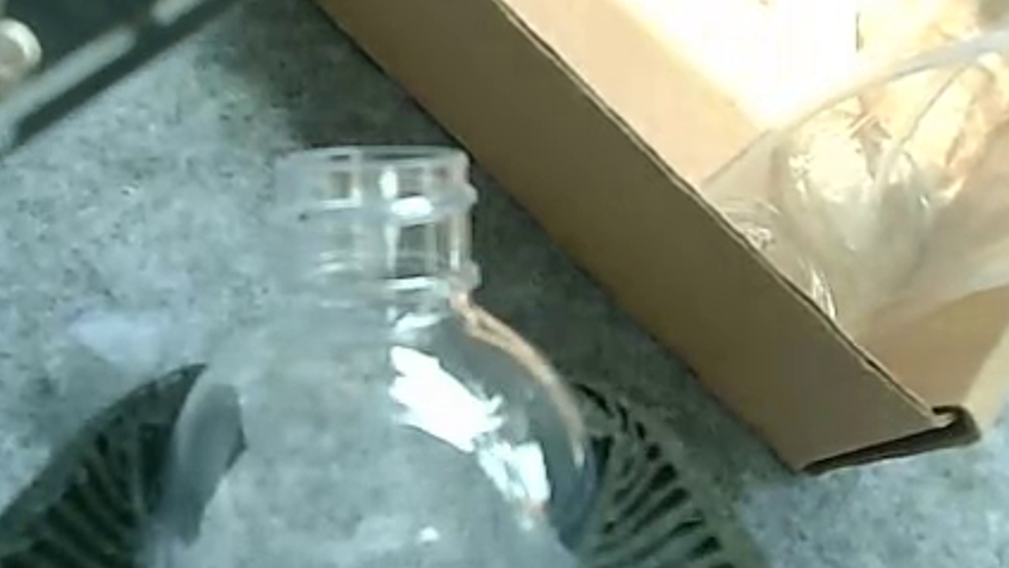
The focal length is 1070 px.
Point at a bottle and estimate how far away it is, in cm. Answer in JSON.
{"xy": [378, 490], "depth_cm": 10.3}
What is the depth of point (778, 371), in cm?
18.3
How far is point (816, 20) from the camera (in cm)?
25.4
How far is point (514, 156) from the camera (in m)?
0.20
